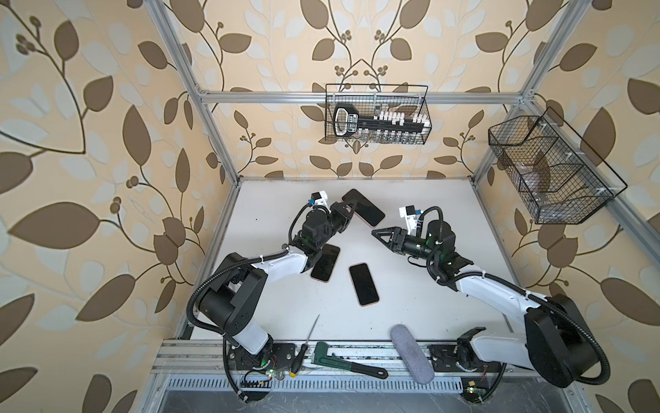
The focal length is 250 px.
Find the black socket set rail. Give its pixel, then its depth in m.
(347, 122), 0.852 m
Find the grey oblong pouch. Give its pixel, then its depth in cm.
(410, 349), 73.3 cm
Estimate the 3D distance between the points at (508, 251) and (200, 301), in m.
1.097
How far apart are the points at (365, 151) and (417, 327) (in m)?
0.724
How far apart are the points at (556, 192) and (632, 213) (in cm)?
19.2
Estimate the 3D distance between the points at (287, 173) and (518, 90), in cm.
100.1
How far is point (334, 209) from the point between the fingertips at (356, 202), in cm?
10.9
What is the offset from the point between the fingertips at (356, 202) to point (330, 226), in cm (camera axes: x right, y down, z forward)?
-8.2, 7.3, -9.0
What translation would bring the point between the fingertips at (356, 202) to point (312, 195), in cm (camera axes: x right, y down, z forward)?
-14.3, -2.1, -2.0
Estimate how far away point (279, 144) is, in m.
1.121
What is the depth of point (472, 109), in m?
0.980
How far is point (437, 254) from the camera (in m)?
0.642
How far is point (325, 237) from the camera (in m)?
0.727
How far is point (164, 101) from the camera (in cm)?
79.7
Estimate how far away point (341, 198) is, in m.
0.823
